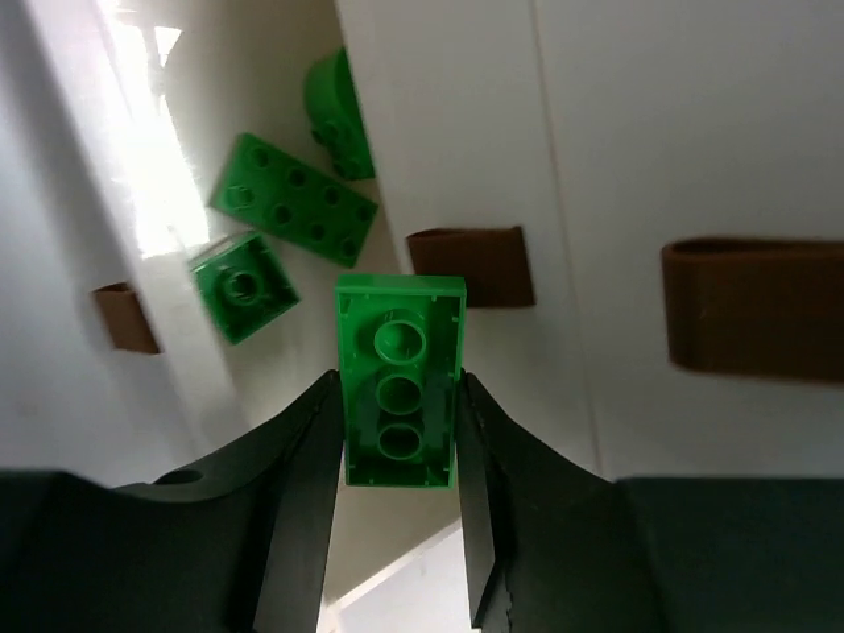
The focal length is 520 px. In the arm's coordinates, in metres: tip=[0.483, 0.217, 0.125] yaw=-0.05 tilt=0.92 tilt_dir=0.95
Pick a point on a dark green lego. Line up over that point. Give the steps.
Dark green lego: at (332, 106)
Where the gripper would land: (400, 381)
Error right in the picture ≈ 0.011 m, ignoring height (the point only appears left of the landing spot because of the viewpoint)
Error up in the picture ≈ 0.091 m
Picture right, in the arm's axes = (cos(yaw), sin(yaw)) = (cos(-0.05), sin(-0.05)) = (0.999, -0.050)
Picture up, in the arm's axes = (-sin(yaw), cos(yaw)) = (0.050, 0.999)
Move = error right · picture right + error up · picture up = 0.011 · (0.999, -0.050) + 0.091 · (0.050, 0.999) = (0.016, 0.090) m
Target = tip + move = (0.483, 0.217) + (0.016, 0.090) = (0.499, 0.307) m
Distance to move = √(0.016² + 0.090²) = 0.091 m
Lined up before the move (within 0.02 m)? 0.091 ≥ 0.02, so no
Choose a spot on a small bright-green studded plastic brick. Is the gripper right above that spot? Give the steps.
Small bright-green studded plastic brick: at (400, 323)
Where the gripper would land: (400, 381)
Error right in the picture ≈ -0.009 m
Error up in the picture ≈ 0.019 m
Picture right, in the arm's axes = (cos(yaw), sin(yaw)) = (cos(-0.05), sin(-0.05)) = (0.999, -0.050)
Picture up, in the arm's axes = (-sin(yaw), cos(yaw)) = (0.050, 0.999)
Move = error right · picture right + error up · picture up = -0.009 · (0.999, -0.050) + 0.019 · (0.050, 0.999) = (-0.008, 0.019) m
Target = tip + move = (0.483, 0.217) + (-0.008, 0.019) = (0.475, 0.236) m
Distance to move = √((-0.008)² + 0.019²) = 0.021 m
Lined up (within 0.02 m)? 0.021 ≥ 0.02, so no
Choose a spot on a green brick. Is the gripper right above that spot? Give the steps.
Green brick: at (241, 280)
Where the gripper would land: (400, 381)
Error right in the picture ≈ -0.022 m
Error up in the picture ≈ 0.025 m
Picture right, in the arm's axes = (cos(yaw), sin(yaw)) = (cos(-0.05), sin(-0.05)) = (0.999, -0.050)
Picture up, in the arm's axes = (-sin(yaw), cos(yaw)) = (0.050, 0.999)
Move = error right · picture right + error up · picture up = -0.022 · (0.999, -0.050) + 0.025 · (0.050, 0.999) = (-0.021, 0.026) m
Target = tip + move = (0.483, 0.217) + (-0.021, 0.026) = (0.462, 0.243) m
Distance to move = √((-0.021)² + 0.026²) = 0.033 m
Lined up (within 0.02 m)? 0.033 ≥ 0.02, so no
